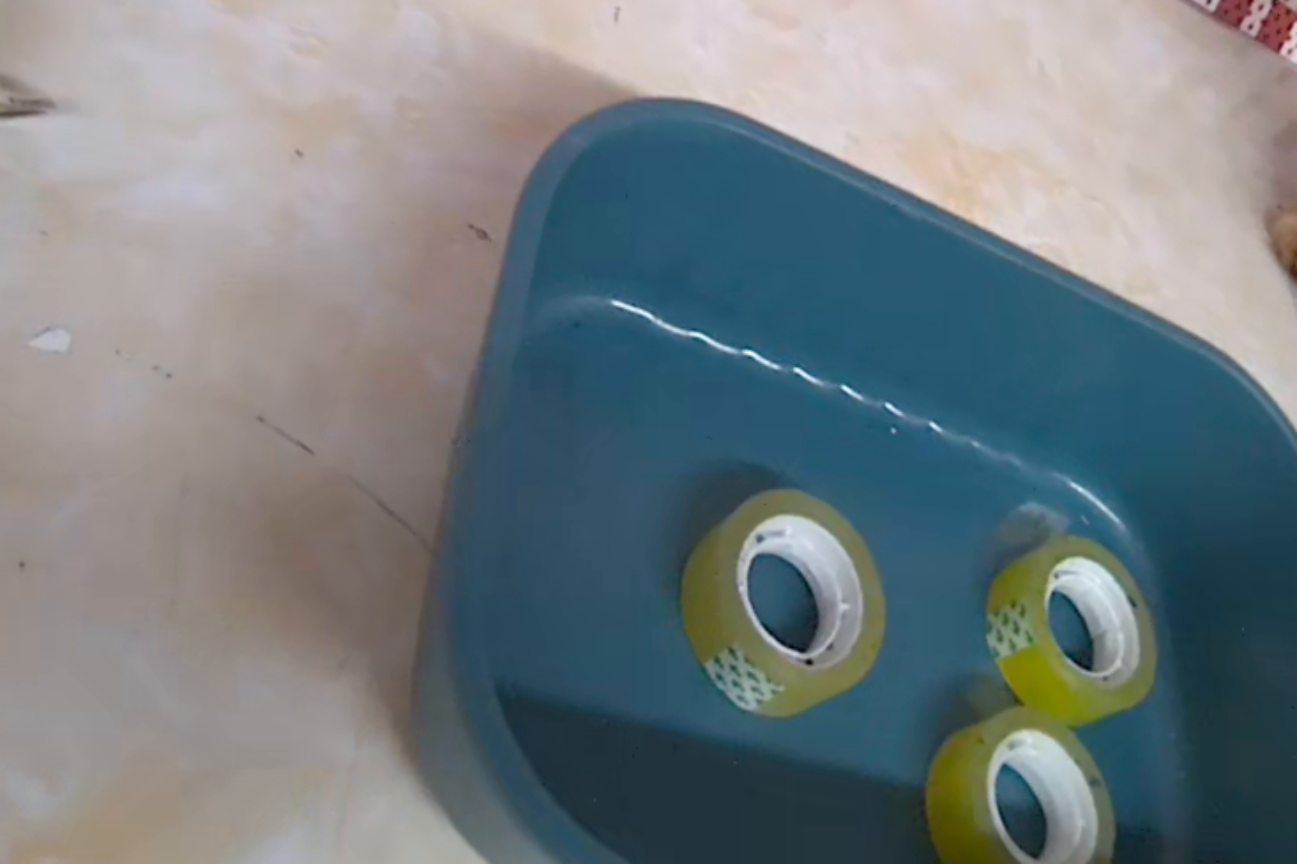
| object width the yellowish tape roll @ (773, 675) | 5.1 cm |
